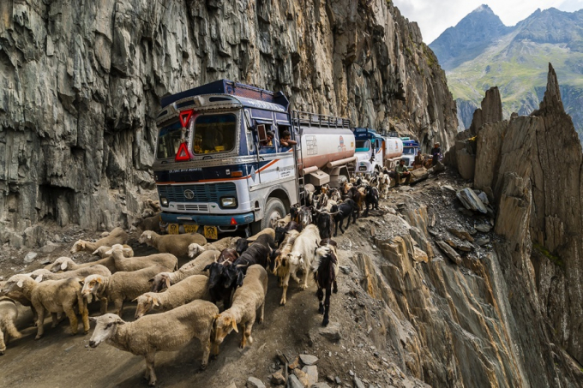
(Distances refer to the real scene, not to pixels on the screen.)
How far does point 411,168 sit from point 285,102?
19.1 m

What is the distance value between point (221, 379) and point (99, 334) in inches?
75.0

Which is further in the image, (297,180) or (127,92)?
(127,92)

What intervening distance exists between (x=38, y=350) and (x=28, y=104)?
1120 centimetres

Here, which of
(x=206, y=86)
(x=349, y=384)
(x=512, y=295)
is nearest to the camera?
(x=349, y=384)

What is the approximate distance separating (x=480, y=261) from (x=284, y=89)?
24833 mm

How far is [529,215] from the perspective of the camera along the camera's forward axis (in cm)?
1507

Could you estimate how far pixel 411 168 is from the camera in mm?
25656

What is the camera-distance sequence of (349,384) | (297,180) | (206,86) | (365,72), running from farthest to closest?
(365,72)
(297,180)
(206,86)
(349,384)

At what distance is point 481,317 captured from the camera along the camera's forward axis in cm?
1118

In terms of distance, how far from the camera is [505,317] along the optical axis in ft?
42.4

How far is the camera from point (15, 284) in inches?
209

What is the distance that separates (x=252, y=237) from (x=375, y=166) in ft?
59.9

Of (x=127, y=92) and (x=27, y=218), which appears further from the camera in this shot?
(x=127, y=92)

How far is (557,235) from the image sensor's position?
53.6 ft

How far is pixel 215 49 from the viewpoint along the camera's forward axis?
20.6 meters

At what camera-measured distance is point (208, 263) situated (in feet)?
20.9

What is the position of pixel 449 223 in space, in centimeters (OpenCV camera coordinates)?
(860, 163, 1427)

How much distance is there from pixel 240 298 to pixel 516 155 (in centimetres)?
1679

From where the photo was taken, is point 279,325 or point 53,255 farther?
point 53,255

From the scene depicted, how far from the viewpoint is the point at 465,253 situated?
1324 cm

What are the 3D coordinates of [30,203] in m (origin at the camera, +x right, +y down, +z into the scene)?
(-11.46, 0.41, 11.52)

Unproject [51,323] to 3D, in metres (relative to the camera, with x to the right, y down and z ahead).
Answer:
(-5.17, 2.79, 5.66)
